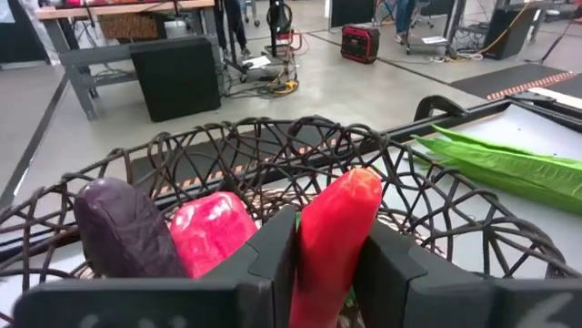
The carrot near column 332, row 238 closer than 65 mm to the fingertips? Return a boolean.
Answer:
True
